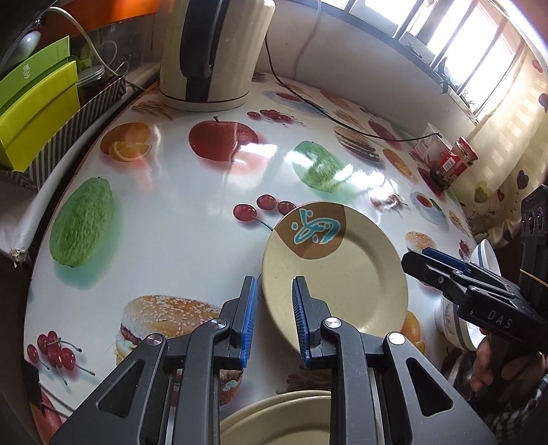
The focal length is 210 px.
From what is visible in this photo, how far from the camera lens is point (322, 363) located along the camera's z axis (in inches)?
2.55

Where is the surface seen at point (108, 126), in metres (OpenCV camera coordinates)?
(-0.214, -0.134, 0.186)

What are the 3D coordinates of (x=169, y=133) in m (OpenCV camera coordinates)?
(-0.120, -0.112, 0.205)

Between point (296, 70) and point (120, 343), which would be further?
point (296, 70)

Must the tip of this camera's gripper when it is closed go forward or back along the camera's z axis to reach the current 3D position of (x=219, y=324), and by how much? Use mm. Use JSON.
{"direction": "back", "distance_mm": 53}

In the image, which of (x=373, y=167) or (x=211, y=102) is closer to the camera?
(x=211, y=102)

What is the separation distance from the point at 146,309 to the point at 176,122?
8.48 inches

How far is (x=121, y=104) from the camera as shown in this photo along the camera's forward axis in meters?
0.239

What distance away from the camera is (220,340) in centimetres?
7.3

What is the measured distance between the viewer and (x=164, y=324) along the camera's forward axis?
4.79 inches

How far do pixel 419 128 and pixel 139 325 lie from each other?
75.6 cm

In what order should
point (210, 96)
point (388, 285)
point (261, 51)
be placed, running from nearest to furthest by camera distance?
point (388, 285)
point (210, 96)
point (261, 51)

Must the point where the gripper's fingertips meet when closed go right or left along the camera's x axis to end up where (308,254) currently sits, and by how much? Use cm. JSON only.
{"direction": "right", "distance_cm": 3.0}

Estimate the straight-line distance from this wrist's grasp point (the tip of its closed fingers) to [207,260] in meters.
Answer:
0.056

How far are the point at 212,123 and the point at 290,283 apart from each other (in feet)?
0.700

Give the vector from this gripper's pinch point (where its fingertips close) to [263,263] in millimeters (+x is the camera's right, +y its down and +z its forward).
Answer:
(-6, -11, 14)

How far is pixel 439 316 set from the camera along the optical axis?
0.586ft

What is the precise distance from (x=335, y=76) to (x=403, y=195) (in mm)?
338

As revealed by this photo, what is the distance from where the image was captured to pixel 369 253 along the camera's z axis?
19.1 centimetres

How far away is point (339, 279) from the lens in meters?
0.170

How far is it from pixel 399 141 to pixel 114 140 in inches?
22.39

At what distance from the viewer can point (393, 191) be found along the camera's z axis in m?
0.282

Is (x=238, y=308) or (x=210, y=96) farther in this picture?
(x=210, y=96)

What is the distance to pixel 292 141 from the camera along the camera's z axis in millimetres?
260

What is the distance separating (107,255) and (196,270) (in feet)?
0.251

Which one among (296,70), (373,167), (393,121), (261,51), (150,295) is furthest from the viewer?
(393,121)

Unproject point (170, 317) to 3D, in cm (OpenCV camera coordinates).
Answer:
(-7.1, 6.1, 12.5)
